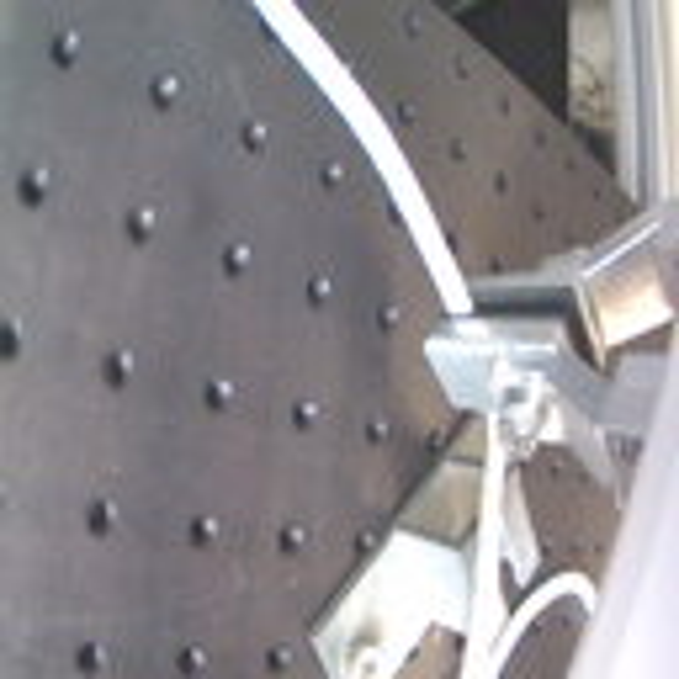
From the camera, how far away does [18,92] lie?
10.1cm

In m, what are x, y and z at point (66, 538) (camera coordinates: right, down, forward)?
(-0.057, 0.032, 0.106)

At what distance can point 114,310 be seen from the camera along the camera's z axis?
11.4cm

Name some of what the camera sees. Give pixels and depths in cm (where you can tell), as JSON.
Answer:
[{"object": "cable", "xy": [373, 145]}, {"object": "grey bracket", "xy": [427, 580], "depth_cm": 15.6}]

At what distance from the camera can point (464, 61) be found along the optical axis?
0.18 metres

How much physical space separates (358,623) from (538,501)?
0.306 feet

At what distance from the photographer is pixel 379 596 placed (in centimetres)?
15.2

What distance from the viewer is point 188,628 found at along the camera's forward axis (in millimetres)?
122

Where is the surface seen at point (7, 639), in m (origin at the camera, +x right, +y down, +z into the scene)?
(-0.068, 0.047, 0.098)

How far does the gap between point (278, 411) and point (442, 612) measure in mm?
70

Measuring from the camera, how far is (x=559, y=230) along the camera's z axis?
218mm

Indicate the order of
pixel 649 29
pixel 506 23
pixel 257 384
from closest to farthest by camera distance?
pixel 257 384 → pixel 649 29 → pixel 506 23

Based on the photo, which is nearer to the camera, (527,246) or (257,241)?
(257,241)

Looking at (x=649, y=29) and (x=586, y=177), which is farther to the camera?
(x=649, y=29)

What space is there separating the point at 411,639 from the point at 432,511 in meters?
0.03

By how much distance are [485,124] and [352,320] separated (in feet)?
0.27

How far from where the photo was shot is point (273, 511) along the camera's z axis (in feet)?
0.45

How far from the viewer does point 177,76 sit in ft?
0.41
